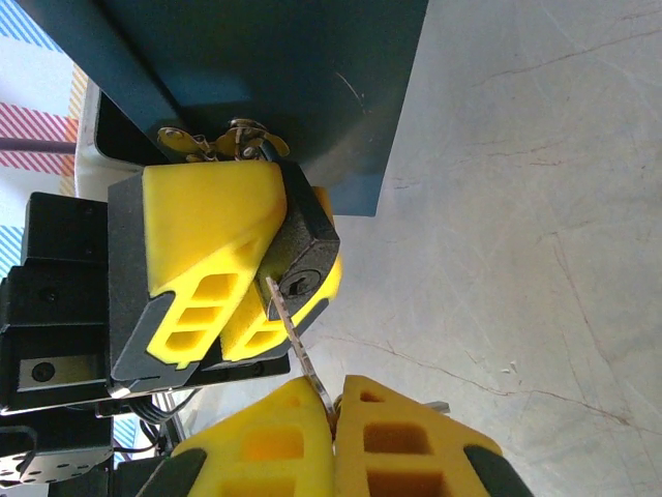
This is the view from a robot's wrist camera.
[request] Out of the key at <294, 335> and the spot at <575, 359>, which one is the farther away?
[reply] spot at <575, 359>
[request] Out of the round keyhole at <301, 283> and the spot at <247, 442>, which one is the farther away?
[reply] round keyhole at <301, 283>
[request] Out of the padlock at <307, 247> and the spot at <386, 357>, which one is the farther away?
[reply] spot at <386, 357>
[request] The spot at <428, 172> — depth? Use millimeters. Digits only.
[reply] 186
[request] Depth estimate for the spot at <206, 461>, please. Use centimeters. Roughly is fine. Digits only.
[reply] 6
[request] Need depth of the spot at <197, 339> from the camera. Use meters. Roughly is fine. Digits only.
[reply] 0.11
